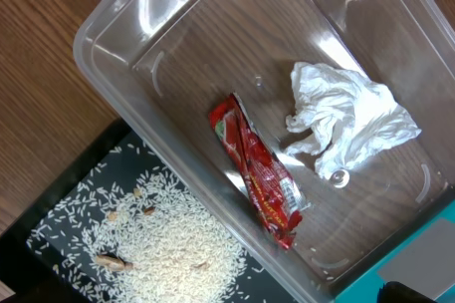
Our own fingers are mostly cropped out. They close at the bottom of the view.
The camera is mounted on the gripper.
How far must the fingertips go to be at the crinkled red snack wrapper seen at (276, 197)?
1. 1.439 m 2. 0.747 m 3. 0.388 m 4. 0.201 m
4
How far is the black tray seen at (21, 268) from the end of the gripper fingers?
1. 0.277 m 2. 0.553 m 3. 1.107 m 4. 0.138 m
1
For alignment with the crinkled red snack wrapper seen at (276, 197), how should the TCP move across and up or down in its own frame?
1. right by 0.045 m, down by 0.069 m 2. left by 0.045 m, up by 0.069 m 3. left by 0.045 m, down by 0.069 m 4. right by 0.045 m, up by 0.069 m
1
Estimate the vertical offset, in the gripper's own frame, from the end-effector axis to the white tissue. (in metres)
up by 0.009 m
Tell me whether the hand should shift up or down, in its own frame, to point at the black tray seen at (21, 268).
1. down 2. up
1
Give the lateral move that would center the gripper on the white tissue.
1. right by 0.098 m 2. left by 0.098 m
1
